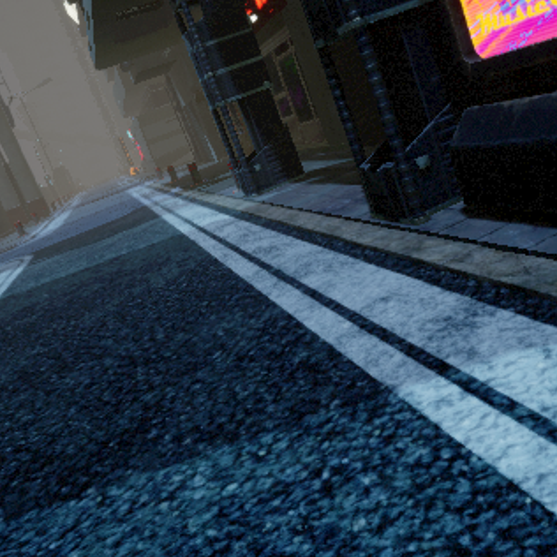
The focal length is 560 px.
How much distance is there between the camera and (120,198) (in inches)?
873

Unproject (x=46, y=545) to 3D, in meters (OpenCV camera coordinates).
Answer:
(-0.84, 0.95, 2.13)

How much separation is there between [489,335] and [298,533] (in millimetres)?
1139

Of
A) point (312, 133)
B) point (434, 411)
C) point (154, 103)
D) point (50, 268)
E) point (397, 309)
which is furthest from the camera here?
point (154, 103)

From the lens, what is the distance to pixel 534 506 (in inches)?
59.2

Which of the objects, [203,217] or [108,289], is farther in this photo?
[203,217]

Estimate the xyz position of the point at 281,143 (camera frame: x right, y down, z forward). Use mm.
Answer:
(34, -2055, 8296)

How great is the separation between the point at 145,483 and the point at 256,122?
21.9 feet

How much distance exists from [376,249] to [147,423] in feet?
6.59

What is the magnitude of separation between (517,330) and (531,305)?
22 centimetres

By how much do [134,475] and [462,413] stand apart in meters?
1.31

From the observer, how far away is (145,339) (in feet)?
13.0

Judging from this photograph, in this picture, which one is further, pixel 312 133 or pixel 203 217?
pixel 312 133

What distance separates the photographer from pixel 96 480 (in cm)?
243

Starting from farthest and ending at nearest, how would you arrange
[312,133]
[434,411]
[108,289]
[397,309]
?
[312,133] > [108,289] > [397,309] > [434,411]

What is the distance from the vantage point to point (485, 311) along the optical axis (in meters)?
2.62

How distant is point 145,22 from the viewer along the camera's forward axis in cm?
1386

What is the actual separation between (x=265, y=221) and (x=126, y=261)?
6.61 feet

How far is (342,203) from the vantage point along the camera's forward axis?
18.4ft

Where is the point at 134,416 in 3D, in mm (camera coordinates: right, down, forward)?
(-712, 667, 2869)

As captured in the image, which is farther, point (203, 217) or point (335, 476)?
point (203, 217)

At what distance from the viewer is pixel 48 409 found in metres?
3.39

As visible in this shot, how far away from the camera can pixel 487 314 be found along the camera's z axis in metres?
2.58
